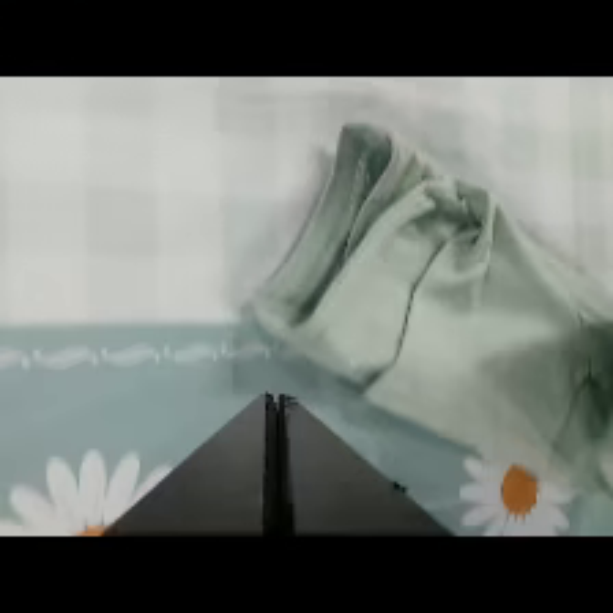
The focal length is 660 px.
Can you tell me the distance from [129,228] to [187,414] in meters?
0.107

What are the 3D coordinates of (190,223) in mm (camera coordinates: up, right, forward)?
(54, -54, 375)

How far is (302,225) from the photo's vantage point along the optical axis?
1.346 ft

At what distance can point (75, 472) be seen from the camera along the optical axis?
33.7cm

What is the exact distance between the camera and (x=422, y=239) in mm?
460

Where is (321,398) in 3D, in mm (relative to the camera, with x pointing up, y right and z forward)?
(-51, 22, 411)

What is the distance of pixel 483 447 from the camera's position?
47.4 centimetres

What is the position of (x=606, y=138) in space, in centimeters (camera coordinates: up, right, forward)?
(15.1, 26.9, 55.3)

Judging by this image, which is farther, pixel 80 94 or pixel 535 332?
pixel 535 332

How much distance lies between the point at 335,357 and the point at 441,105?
0.200 metres

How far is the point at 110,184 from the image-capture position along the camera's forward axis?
0.353 meters

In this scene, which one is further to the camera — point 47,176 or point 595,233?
point 595,233

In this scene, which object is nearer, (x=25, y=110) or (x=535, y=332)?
(x=25, y=110)

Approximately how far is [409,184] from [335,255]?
0.252 feet

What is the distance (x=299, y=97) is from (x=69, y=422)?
23.8 centimetres

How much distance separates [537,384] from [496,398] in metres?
0.044

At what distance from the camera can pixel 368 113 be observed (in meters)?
0.437

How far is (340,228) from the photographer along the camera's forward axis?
0.423 metres

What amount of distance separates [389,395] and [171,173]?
0.200 m

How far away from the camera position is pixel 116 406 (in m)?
0.349

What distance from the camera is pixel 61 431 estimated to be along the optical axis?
33.5cm
